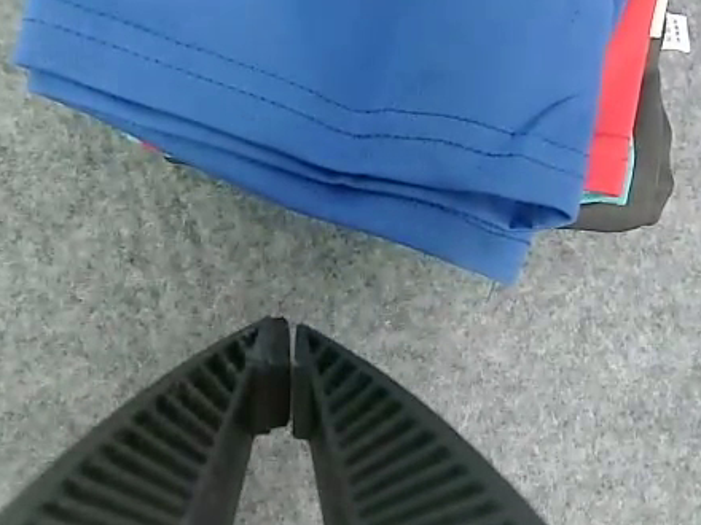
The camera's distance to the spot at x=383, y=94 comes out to 6.8 inches.
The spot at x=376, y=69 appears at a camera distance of 6.9 inches.
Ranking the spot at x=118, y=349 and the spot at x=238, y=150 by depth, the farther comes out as the spot at x=118, y=349.
